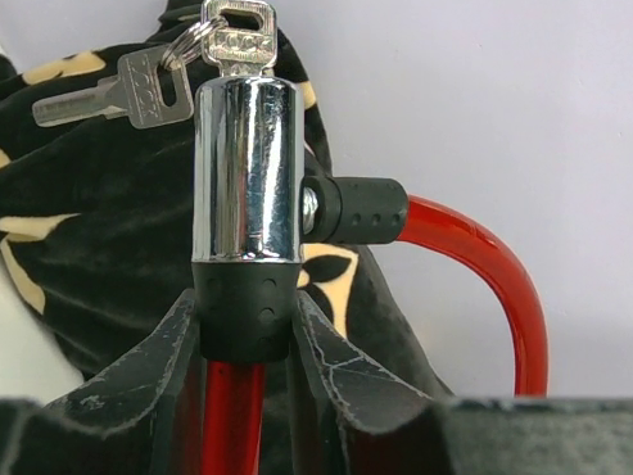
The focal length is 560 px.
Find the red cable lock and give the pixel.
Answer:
(489,280)

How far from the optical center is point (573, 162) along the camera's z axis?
620 millimetres

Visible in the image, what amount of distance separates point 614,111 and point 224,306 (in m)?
0.605

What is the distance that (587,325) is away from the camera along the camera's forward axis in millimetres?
646

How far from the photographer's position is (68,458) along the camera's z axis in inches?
1.67

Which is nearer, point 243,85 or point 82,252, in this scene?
point 243,85

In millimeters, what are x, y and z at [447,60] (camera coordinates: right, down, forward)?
(141, -192, 622)

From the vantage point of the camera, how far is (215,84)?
0.383 ft

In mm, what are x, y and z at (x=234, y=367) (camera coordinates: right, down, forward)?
(-18, 28, 119)

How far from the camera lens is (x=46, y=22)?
68.0 cm

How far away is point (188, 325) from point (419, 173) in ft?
1.845

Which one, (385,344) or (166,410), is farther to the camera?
(385,344)

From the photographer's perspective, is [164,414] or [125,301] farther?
[125,301]

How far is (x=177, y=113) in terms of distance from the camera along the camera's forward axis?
135mm

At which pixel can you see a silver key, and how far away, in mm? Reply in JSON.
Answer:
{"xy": [239, 32], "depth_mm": 126}

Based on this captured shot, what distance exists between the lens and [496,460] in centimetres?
3.4

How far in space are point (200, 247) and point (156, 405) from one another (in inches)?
1.97

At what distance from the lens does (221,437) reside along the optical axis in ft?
0.397

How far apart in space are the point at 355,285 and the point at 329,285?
3.0cm
